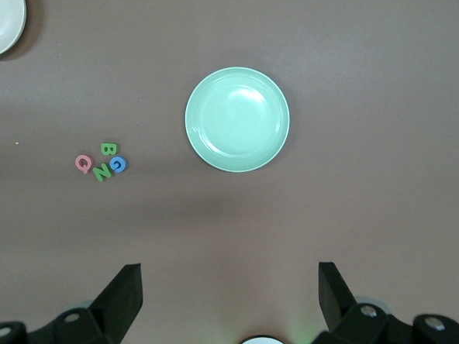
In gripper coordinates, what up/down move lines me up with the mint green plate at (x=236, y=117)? Up 9.2 centimeters
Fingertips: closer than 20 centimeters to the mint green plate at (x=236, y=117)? No
